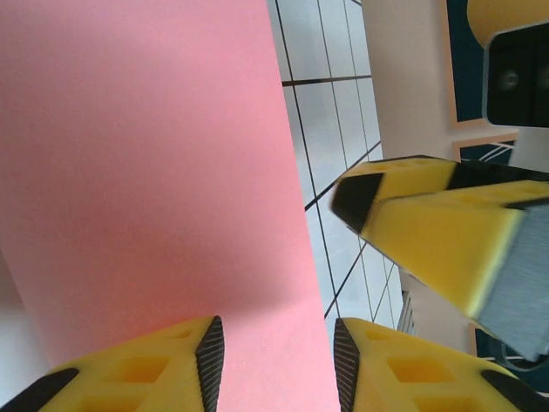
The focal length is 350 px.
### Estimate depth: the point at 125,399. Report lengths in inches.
2.3 inches

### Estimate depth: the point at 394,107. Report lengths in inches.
22.9 inches

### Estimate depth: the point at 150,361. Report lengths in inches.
2.8 inches

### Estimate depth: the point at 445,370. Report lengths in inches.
2.5 inches

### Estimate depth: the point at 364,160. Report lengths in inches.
17.9 inches

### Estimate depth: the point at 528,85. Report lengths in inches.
5.9 inches

